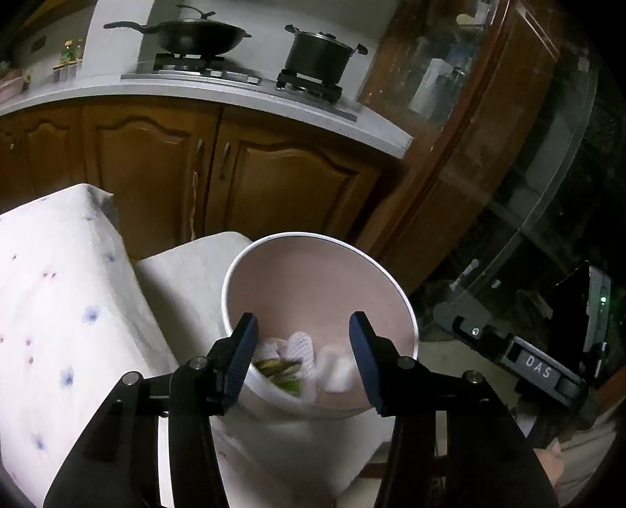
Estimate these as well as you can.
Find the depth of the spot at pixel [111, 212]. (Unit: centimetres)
About 33.5 centimetres.
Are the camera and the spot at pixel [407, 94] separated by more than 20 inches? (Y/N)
Y
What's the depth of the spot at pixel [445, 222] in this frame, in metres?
Maybe 0.596 metres.
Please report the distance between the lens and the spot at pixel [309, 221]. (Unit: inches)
Maybe 29.0 inches.
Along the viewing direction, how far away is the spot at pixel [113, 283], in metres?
Approximately 0.179 metres.
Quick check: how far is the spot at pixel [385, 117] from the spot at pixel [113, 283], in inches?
Estimated: 38.0 inches.
